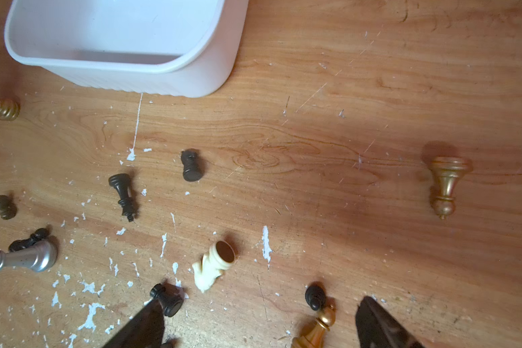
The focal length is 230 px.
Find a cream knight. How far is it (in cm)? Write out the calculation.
Pixel: (213, 266)
Edges: (194, 282), (230, 246)
Size in pixels = sqrt((230 - 194)^2 + (282 - 246)^2) = 51 px
True size ≈ 4.4 cm
Distance from the camera = focal length * true size / size in pixels = 230 * 4.4 / 51 = 19.8 cm
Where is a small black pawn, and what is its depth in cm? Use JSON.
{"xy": [314, 296], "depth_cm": 17.6}
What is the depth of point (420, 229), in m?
0.176
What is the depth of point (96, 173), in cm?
25.9
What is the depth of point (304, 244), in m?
0.193
